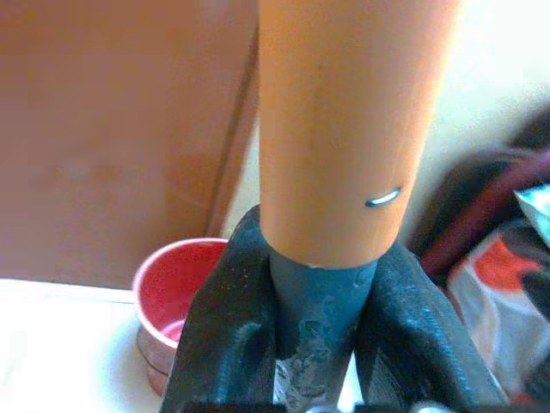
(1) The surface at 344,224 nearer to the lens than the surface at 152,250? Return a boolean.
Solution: true
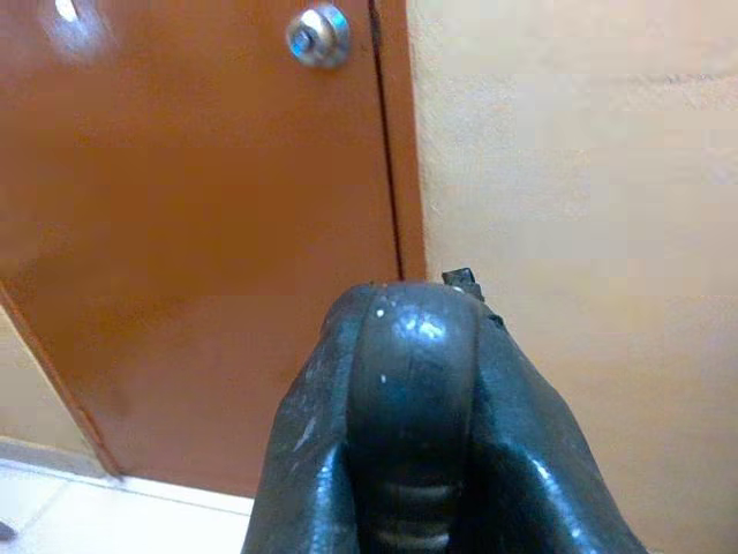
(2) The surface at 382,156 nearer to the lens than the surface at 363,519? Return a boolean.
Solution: false
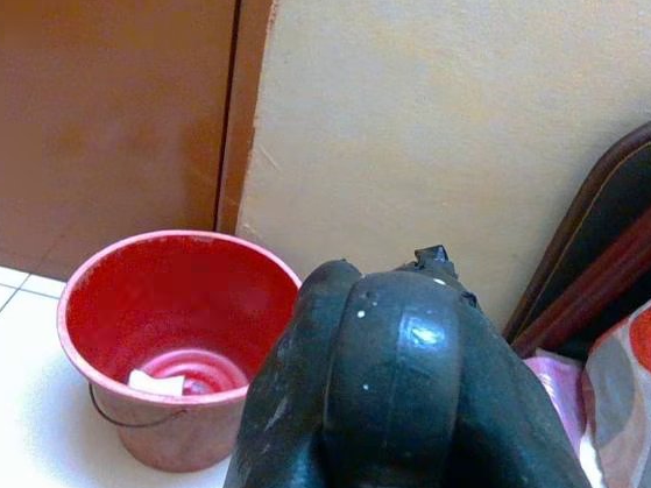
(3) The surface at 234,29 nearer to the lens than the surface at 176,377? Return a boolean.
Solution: true
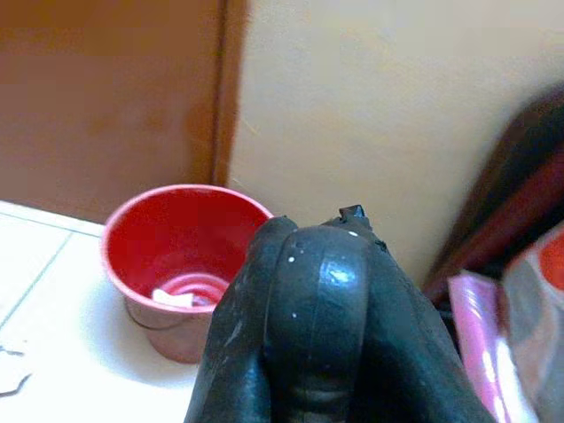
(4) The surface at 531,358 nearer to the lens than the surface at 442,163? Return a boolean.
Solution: true
